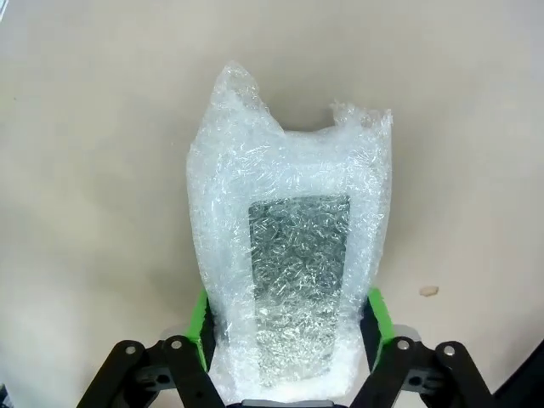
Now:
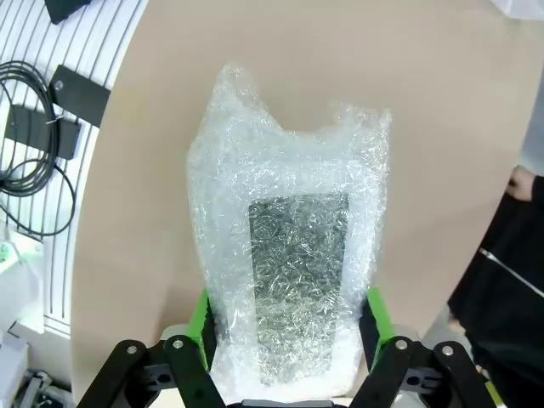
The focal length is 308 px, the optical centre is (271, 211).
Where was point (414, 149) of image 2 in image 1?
[508, 198]
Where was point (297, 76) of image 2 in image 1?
[292, 25]
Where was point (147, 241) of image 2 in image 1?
[44, 301]
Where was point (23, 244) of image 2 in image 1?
out of view
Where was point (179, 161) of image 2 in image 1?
[65, 190]
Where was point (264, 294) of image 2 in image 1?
moved
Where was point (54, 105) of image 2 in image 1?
out of view
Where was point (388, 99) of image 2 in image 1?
[480, 98]
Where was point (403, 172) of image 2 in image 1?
[483, 240]
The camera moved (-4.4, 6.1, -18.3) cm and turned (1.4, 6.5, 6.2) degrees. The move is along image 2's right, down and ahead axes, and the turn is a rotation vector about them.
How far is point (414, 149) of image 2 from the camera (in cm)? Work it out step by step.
Match in image 1: (508, 198)
Lens distortion: too large to triangulate
Estimated depth ≈ 37.3 cm
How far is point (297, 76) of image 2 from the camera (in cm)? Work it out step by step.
Match in image 1: (292, 25)
Lens distortion: too large to triangulate
Estimated depth ≈ 31.9 cm
